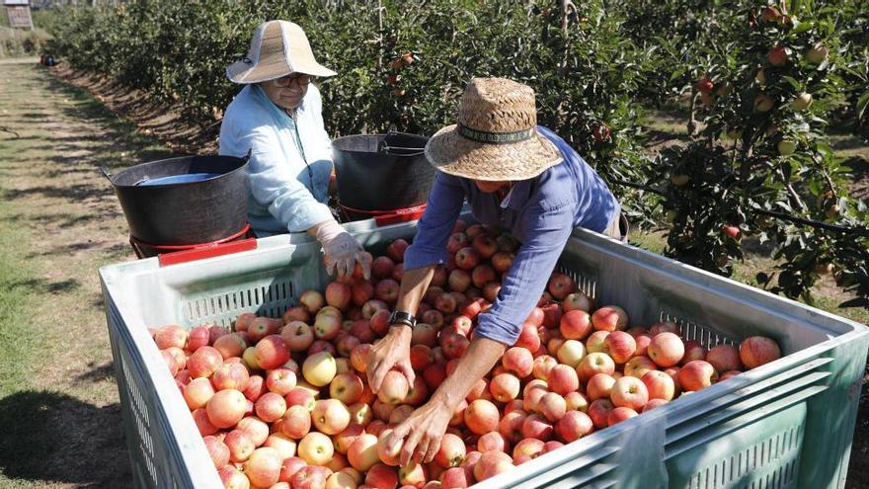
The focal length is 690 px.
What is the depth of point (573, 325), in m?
2.264
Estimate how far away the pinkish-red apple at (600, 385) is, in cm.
194.3
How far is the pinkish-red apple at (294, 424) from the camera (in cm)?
194.9
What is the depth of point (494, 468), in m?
1.626
